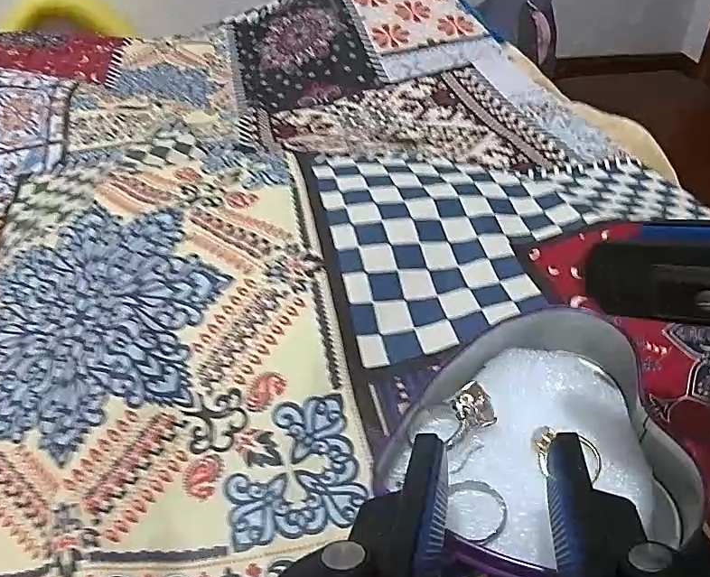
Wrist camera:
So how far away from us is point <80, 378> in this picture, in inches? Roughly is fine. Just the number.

8

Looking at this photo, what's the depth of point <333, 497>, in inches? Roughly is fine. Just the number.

7

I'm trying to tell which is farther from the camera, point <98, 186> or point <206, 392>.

point <98, 186>

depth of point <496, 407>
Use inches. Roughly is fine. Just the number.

7

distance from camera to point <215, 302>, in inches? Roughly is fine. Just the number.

9

